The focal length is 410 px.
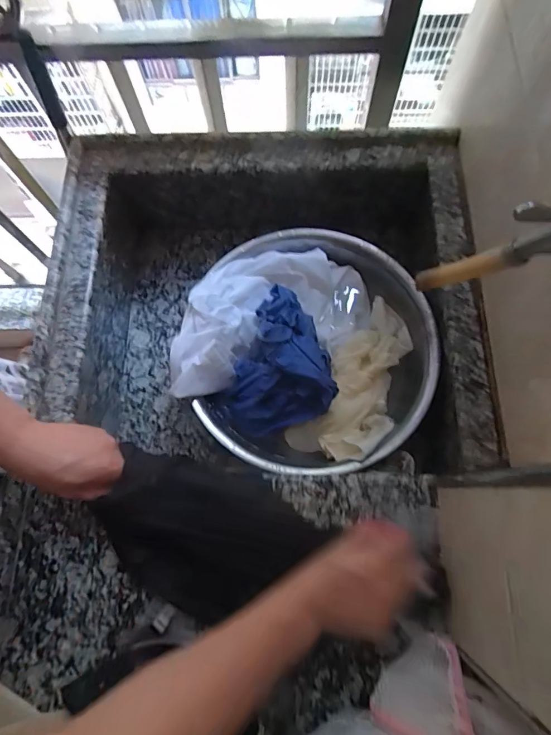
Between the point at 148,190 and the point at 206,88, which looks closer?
the point at 206,88

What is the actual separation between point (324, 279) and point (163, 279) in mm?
293

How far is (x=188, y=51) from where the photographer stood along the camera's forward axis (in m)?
0.521

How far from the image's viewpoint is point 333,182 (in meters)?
0.637

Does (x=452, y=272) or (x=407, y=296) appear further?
(x=407, y=296)

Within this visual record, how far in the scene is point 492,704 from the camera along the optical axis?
0.357 meters

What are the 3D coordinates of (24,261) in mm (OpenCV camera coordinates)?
(-661, -280, 1076)

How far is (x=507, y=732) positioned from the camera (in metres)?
0.345

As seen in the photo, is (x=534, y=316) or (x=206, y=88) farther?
(x=206, y=88)

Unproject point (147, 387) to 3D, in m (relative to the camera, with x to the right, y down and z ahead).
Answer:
(-0.211, 0.034, 0.673)

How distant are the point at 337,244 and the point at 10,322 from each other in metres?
1.033

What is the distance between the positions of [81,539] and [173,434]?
219mm

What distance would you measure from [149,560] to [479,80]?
813 millimetres

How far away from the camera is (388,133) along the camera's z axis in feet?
2.001

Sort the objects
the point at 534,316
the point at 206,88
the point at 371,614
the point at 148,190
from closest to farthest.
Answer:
1. the point at 371,614
2. the point at 534,316
3. the point at 206,88
4. the point at 148,190

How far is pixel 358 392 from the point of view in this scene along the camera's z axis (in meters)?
0.594

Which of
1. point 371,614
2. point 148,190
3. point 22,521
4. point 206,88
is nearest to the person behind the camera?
point 371,614

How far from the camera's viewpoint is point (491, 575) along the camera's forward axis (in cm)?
36.3

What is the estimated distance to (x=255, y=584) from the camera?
1.369 feet

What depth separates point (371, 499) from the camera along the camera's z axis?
46.1cm

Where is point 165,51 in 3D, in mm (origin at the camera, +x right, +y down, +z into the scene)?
(-141, -407, 527)

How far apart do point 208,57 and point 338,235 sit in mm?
289

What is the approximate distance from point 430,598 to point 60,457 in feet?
1.233
